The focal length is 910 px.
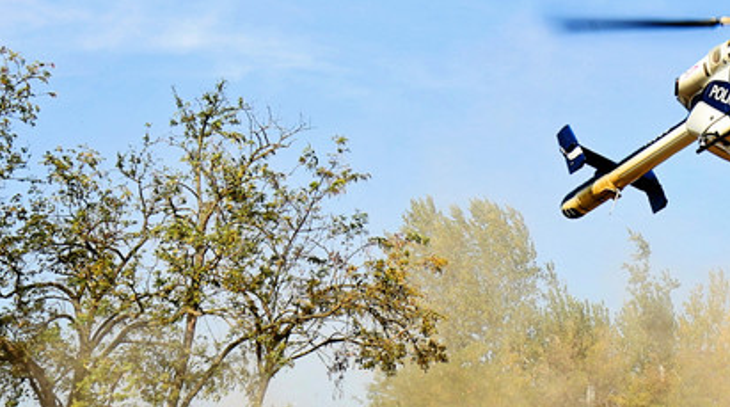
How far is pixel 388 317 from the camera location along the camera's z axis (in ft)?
104

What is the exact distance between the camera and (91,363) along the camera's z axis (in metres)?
29.5

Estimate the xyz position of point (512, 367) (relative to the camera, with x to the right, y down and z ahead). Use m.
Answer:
(10.12, 11.23, 61.79)

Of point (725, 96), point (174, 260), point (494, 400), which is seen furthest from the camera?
point (494, 400)

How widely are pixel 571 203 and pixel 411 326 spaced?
993 centimetres

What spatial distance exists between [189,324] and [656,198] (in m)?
15.8

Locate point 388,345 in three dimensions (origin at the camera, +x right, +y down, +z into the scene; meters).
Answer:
(0.80, 4.87, 31.09)

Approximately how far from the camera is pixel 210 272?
29825 millimetres

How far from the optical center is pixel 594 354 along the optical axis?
202ft

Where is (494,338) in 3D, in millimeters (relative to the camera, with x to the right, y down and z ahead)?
(9378, 9769, 65206)

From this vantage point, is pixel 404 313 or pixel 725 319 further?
pixel 725 319

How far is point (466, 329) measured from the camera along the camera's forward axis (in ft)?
211

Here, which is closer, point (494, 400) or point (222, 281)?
point (222, 281)

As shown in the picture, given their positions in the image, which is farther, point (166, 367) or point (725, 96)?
point (166, 367)

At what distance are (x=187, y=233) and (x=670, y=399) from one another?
42.8 meters

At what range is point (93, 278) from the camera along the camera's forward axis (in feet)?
100

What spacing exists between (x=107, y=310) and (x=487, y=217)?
141 ft

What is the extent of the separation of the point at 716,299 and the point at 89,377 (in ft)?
174

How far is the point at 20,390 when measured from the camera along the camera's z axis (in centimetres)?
3121

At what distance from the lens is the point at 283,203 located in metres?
32.2

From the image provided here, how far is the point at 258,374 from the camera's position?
102 feet

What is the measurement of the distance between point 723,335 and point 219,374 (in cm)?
4532

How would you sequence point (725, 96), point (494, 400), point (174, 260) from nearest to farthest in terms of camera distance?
point (725, 96) < point (174, 260) < point (494, 400)
